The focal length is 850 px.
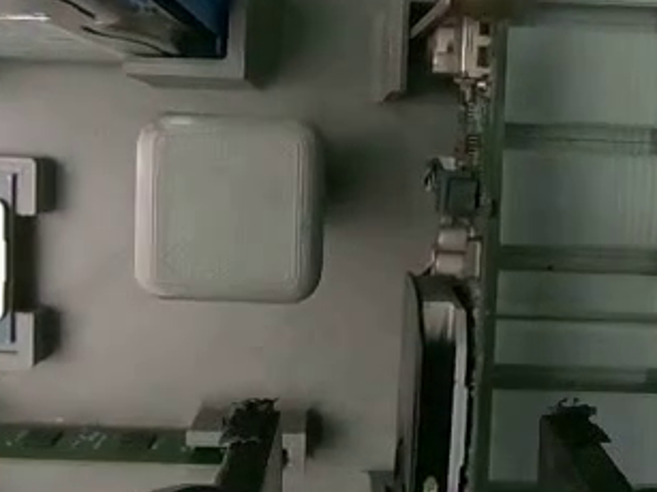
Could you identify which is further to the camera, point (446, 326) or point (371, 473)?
point (371, 473)

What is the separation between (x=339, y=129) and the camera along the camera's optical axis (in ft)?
0.88

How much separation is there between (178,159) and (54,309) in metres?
0.16

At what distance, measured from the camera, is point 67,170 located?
271 mm

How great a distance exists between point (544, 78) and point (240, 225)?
0.558 feet

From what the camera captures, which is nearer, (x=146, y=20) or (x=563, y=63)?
(x=146, y=20)

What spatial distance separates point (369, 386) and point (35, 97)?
5.56 inches

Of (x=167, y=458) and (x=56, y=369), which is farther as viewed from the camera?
(x=56, y=369)

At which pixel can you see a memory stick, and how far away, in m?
(26,439), 0.265 m

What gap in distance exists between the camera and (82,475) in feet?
0.92

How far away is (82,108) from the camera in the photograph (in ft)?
0.88

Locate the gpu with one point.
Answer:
(441, 411)

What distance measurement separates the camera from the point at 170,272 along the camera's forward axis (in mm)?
131

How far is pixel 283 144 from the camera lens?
0.13 meters

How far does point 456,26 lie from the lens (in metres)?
0.20

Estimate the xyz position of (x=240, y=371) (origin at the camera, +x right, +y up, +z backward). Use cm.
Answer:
(-2.8, -4.0, -27.8)

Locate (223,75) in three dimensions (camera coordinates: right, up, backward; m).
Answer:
(-0.028, 0.046, -0.228)

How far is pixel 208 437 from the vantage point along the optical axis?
10.04 inches

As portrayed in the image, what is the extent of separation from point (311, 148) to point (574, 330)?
0.577 feet
